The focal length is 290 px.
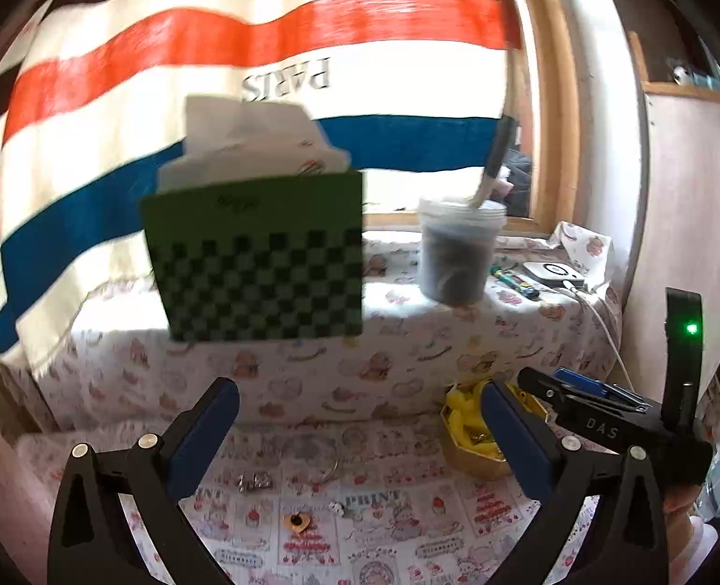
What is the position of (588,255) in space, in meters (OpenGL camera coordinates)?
(0.351, 0.059, -0.335)

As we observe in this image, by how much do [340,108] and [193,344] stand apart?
0.891 feet

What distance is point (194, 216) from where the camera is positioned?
0.561 feet

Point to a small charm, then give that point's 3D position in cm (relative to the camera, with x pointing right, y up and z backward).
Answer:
(336, 506), at (-2.2, -19.8, -21.0)

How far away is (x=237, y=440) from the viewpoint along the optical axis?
27.4 centimetres

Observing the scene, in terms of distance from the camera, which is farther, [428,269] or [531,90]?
[531,90]

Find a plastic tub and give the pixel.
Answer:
(459, 252)

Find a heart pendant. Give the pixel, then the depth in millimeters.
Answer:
(297, 521), 194 millimeters

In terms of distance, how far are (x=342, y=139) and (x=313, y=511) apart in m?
0.36

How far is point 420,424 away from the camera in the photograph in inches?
12.16

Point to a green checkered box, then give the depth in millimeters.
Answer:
[261, 256], 193 millimeters

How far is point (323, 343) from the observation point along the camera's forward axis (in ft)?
0.85

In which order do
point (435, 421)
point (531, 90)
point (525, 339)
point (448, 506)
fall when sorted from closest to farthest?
point (448, 506)
point (525, 339)
point (435, 421)
point (531, 90)

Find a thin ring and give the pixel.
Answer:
(334, 469)

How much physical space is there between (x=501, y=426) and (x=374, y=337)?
0.19m

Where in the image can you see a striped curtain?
(218,56)

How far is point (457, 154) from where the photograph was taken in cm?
25.1

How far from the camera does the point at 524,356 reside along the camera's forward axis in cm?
30.3

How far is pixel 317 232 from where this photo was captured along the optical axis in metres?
0.19

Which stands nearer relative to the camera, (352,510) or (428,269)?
(352,510)

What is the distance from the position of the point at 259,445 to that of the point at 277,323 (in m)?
0.16

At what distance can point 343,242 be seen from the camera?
19.8 cm

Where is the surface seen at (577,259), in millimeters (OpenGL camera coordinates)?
(343, 53, -354)
